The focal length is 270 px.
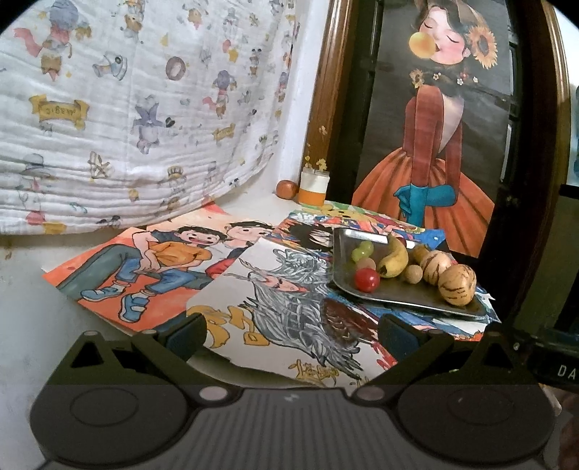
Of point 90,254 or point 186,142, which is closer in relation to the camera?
point 90,254

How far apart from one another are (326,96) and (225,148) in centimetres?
48.1

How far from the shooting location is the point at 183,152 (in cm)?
34.8

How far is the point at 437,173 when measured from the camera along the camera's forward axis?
0.90 meters

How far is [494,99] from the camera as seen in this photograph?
721 mm

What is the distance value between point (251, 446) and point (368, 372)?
0.14m

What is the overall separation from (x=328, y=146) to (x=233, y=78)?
45.9cm

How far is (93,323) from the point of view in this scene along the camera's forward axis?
0.16m

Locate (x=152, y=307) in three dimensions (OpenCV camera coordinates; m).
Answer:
(-0.111, 0.046, 0.191)

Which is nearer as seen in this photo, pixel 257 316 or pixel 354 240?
pixel 257 316

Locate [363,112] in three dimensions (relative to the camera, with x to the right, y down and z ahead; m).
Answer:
(0.280, -0.534, 0.918)

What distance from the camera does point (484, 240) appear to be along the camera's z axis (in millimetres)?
902

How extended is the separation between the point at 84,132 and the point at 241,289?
0.758 feet

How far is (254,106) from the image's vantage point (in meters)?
0.54

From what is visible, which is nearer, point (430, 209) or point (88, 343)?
point (88, 343)

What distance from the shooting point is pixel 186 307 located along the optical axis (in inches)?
7.81

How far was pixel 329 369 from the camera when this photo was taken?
15.5 centimetres

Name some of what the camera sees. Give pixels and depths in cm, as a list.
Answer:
- orange ground [111, 279]: 21.3 cm
- printed cloth [126, 108]: 22.9 cm
